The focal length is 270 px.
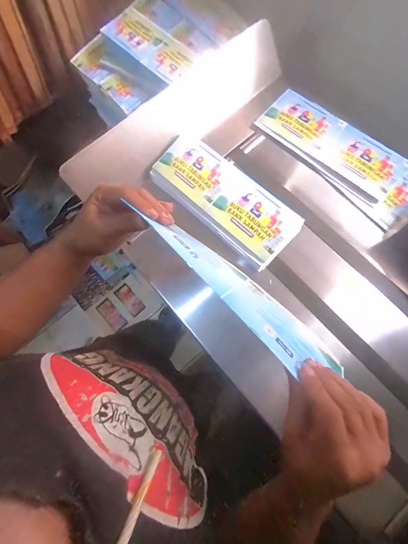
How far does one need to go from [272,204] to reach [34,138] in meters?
1.095

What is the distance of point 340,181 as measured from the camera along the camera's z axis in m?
0.537

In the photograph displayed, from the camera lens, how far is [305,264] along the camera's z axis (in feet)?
2.332

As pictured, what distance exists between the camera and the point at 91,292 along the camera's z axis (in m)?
1.417

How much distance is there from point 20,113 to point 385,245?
122.6 centimetres

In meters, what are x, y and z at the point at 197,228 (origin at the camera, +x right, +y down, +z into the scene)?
(-0.013, -0.088, 0.548)

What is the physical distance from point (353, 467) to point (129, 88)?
3.005ft

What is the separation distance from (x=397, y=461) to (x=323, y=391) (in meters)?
0.427

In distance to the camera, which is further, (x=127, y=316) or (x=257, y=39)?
(x=127, y=316)

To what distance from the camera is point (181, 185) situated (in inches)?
21.54

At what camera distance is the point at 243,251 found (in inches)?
20.27

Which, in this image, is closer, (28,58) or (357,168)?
(357,168)

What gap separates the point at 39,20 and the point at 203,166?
0.778 metres

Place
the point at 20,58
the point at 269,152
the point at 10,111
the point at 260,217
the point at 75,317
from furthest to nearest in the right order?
the point at 75,317 > the point at 10,111 > the point at 20,58 > the point at 269,152 > the point at 260,217

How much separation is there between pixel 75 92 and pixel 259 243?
1.031 meters

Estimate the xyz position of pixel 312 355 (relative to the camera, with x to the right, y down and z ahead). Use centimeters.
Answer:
(11.4, 8.8, 28.5)

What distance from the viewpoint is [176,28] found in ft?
2.520

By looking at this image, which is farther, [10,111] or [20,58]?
[10,111]

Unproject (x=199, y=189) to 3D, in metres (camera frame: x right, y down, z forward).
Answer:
(-0.008, -0.163, 0.537)

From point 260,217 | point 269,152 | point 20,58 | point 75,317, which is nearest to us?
point 260,217

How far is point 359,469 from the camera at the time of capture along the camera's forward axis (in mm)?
208

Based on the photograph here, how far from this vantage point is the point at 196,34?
756 millimetres

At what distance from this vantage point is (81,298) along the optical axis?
1.406 m
